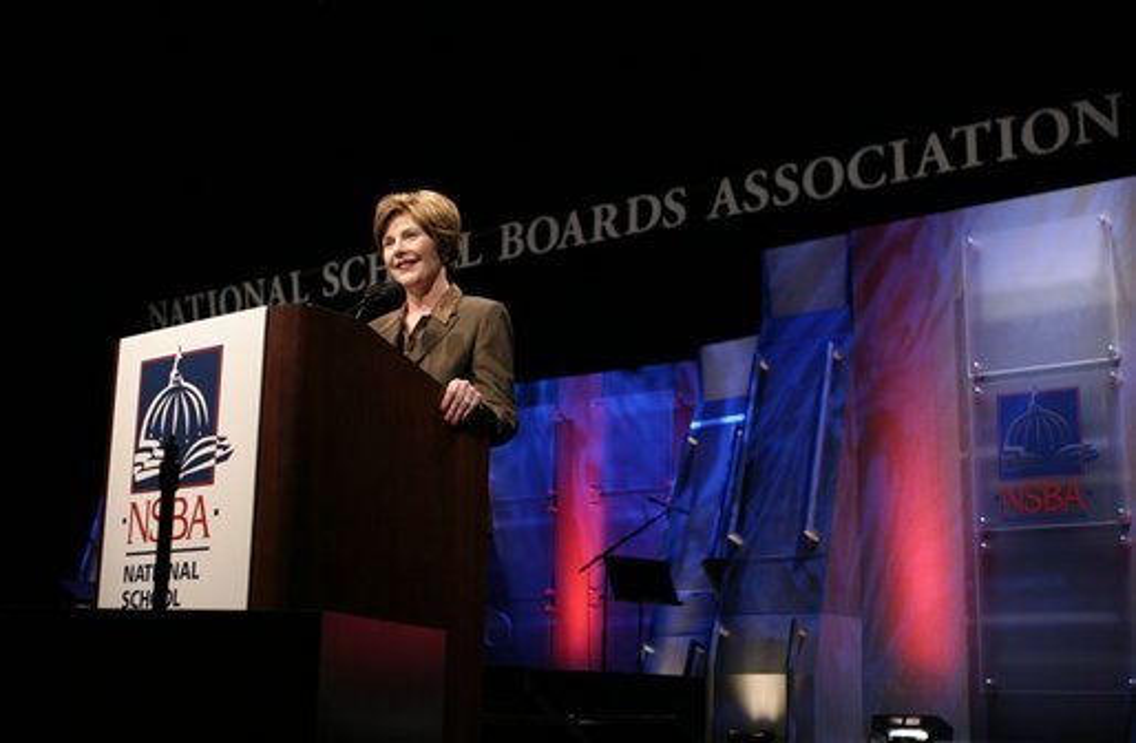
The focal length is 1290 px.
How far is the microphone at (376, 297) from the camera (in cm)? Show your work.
Edges: (349, 312), (401, 287)
Physical span parallel to the image plane ≈ 10.8 cm
Apparent span = sqrt((401 - 349)^2 + (312 - 287)^2) = 58 px
Depth = focal length * physical span / apparent span = 1290 * 10.8 / 58 = 240.2 cm
